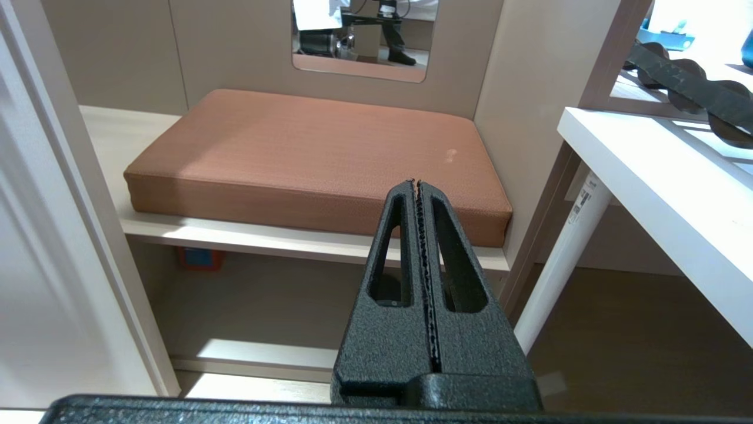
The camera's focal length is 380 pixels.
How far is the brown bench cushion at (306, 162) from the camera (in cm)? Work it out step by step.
Actual size ≈ 66.4 cm
Opposite edges: (149, 146), (500, 183)
Size in pixels = √((500 - 149)² + (183 - 146)²) = 353 px
Depth = focal length · actual size / size in pixels = 380 · 66.4 / 353 = 71.5 cm
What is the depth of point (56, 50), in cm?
44.2
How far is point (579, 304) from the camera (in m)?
1.188
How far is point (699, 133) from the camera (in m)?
0.476
